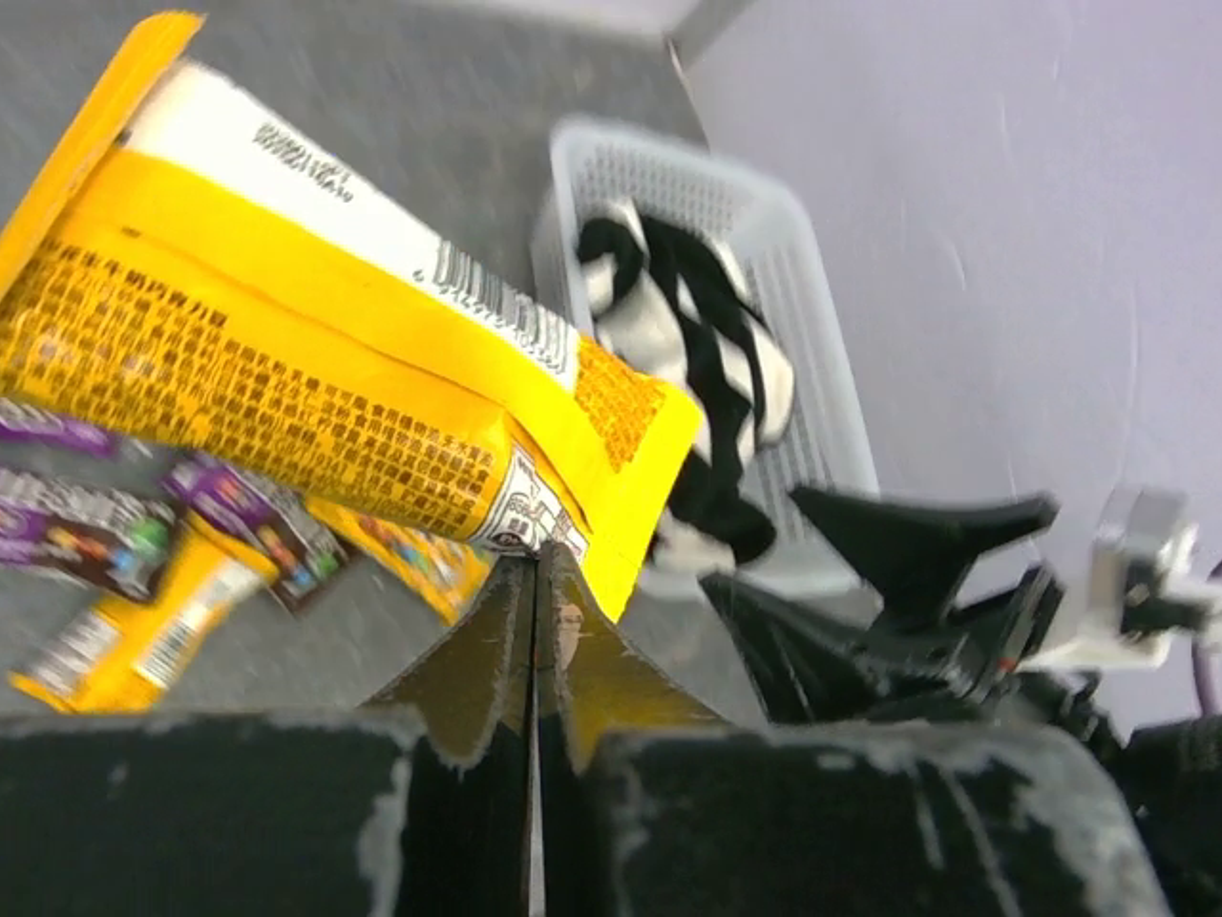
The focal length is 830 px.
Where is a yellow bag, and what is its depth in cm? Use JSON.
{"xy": [216, 304], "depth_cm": 11.2}
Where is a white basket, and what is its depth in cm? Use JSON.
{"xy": [615, 161], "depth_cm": 62.3}
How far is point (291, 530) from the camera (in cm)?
47.9
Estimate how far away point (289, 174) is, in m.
0.118
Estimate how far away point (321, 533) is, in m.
0.492
